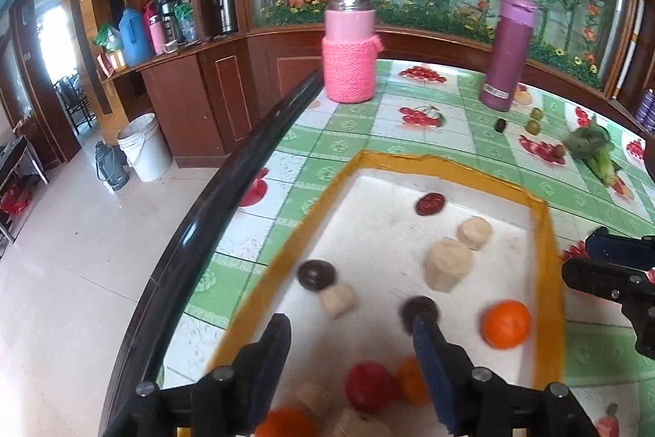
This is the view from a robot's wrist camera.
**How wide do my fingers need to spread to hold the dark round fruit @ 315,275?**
26 mm

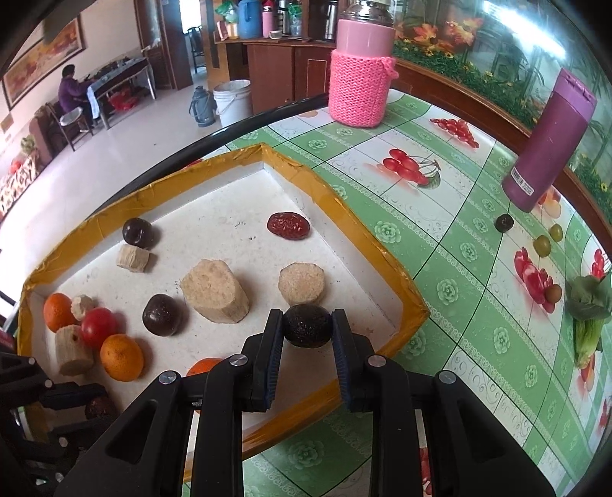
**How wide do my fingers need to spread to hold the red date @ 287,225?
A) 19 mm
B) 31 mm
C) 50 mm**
A

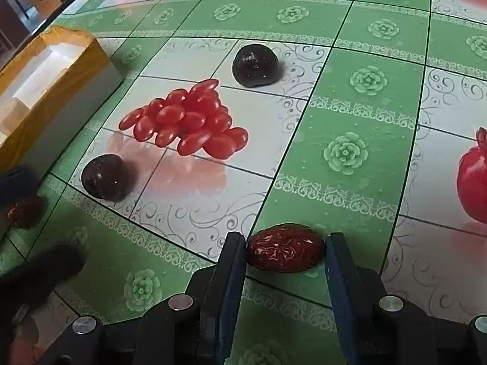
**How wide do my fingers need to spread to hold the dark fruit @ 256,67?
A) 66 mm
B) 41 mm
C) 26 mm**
C

